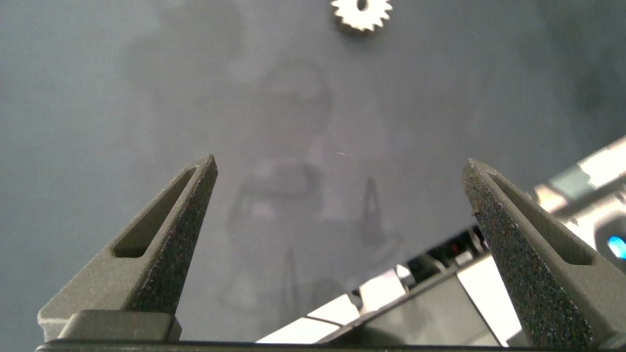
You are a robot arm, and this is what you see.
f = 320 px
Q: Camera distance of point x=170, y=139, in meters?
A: Roughly 0.26 m.
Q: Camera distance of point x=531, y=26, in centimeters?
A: Roughly 30 cm.
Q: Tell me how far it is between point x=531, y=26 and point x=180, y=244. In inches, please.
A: Roughly 14 in.
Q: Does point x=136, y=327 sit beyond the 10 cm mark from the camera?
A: No.
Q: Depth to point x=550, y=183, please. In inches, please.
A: Roughly 12 in.
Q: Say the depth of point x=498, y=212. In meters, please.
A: Roughly 0.10 m.
